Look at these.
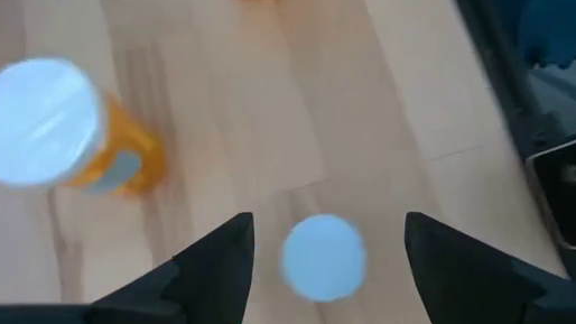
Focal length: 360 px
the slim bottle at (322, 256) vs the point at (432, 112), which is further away The point at (432, 112).
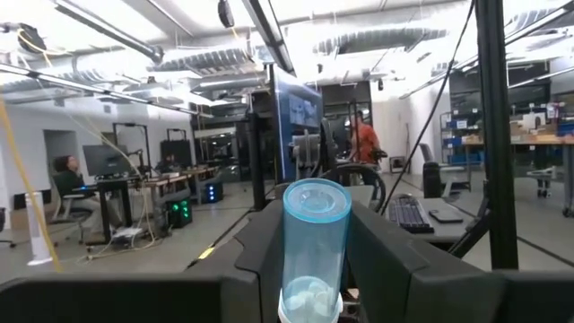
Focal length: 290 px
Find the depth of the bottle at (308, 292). 4.1 inches.
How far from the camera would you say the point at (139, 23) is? 158.9 inches.
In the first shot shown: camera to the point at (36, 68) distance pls 5.1 inches.
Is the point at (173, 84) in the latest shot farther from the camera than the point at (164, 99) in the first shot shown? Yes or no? Yes.
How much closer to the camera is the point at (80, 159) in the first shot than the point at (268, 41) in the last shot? 115.8 inches.
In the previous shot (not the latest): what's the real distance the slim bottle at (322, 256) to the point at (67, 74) 4.2 inches.
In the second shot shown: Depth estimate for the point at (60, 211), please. 177.9 inches.
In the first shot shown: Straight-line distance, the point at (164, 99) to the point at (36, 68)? 2.7 inches.
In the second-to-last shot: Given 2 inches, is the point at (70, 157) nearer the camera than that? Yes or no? No.
